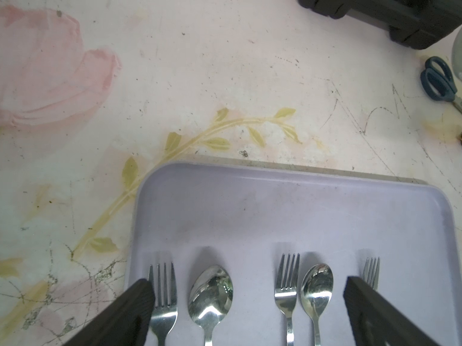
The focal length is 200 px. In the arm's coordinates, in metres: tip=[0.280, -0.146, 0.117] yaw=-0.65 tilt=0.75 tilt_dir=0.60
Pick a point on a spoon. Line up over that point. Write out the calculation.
Spoon: pixel (211, 291)
Going straight down, the gripper lands at: (219, 258)
Gap right in the picture ≈ -0.008 m
Gap up in the picture ≈ -0.021 m
Picture right, in the arm's axes = (cos(yaw), sin(yaw)) = (cos(-0.65), sin(-0.65)) = (0.796, -0.605)
Picture up, in the arm's axes = (-sin(yaw), cos(yaw)) = (0.605, 0.796)
Move = gap right * picture right + gap up * picture up = -0.008 * (0.796, -0.605) + (-0.021) * (0.605, 0.796) = (-0.019, -0.012) m
Goal = tip + move = (0.280, -0.146) + (-0.019, -0.012) = (0.261, -0.158) m
Length of the move = sqrt((-0.019)^2 + (-0.012)^2) = 0.022 m
Lined up before moving (within 0.02 m)? 0.022 >= 0.02, so no
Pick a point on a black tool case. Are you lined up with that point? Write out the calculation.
Black tool case: pixel (419, 21)
Going straight down, the gripper lands at: (219, 258)
Gap right in the picture ≈ 0.250 m
Gap up in the picture ≈ 0.274 m
Picture right, in the arm's axes = (cos(yaw), sin(yaw)) = (cos(-0.65), sin(-0.65)) = (0.796, -0.605)
Picture up, in the arm's axes = (-sin(yaw), cos(yaw)) = (0.605, 0.796)
Move = gap right * picture right + gap up * picture up = 0.250 * (0.796, -0.605) + 0.274 * (0.605, 0.796) = (0.365, 0.067) m
Goal = tip + move = (0.280, -0.146) + (0.365, 0.067) = (0.645, -0.079) m
Length of the move = sqrt(0.365^2 + 0.067^2) = 0.371 m
Lined up (within 0.02 m)? 0.371 >= 0.02, so no
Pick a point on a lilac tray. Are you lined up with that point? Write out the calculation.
Lilac tray: pixel (229, 216)
Going straight down, the gripper lands at: (219, 258)
Gap right in the picture ≈ 0.009 m
Gap up in the picture ≈ 0.037 m
Picture right, in the arm's axes = (cos(yaw), sin(yaw)) = (cos(-0.65), sin(-0.65)) = (0.796, -0.605)
Picture up, in the arm's axes = (-sin(yaw), cos(yaw)) = (0.605, 0.796)
Move = gap right * picture right + gap up * picture up = 0.009 * (0.796, -0.605) + 0.037 * (0.605, 0.796) = (0.030, 0.024) m
Goal = tip + move = (0.280, -0.146) + (0.030, 0.024) = (0.310, -0.122) m
Length of the move = sqrt(0.030^2 + 0.024^2) = 0.038 m
Lined up (within 0.02 m)? 0.038 >= 0.02, so no
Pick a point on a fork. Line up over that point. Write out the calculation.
Fork: pixel (285, 285)
Going straight down, the gripper lands at: (219, 258)
Gap right in the picture ≈ 0.067 m
Gap up in the picture ≈ -0.027 m
Picture right, in the arm's axes = (cos(yaw), sin(yaw)) = (cos(-0.65), sin(-0.65)) = (0.796, -0.605)
Picture up, in the arm's axes = (-sin(yaw), cos(yaw)) = (0.605, 0.796)
Move = gap right * picture right + gap up * picture up = 0.067 * (0.796, -0.605) + (-0.027) * (0.605, 0.796) = (0.037, -0.062) m
Goal = tip + move = (0.280, -0.146) + (0.037, -0.062) = (0.317, -0.208) m
Length of the move = sqrt(0.037^2 + (-0.062)^2) = 0.072 m
Lined up before moving (within 0.02 m)? 0.072 >= 0.02, so no
